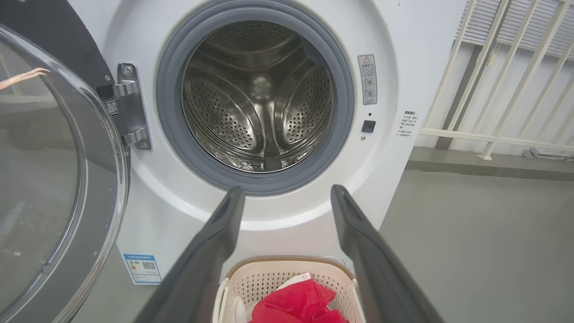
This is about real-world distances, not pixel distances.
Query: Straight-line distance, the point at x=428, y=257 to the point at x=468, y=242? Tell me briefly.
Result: Roughly 28.5 centimetres in a straight line.
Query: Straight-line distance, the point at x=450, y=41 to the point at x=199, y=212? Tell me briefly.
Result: Roughly 53.1 centimetres in a straight line.
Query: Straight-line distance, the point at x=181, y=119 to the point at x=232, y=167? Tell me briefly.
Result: Roughly 12.9 centimetres in a straight line.
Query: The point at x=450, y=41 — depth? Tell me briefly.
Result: 30.3 centimetres or so.
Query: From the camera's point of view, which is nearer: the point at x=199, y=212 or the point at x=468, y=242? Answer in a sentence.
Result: The point at x=199, y=212 is closest.
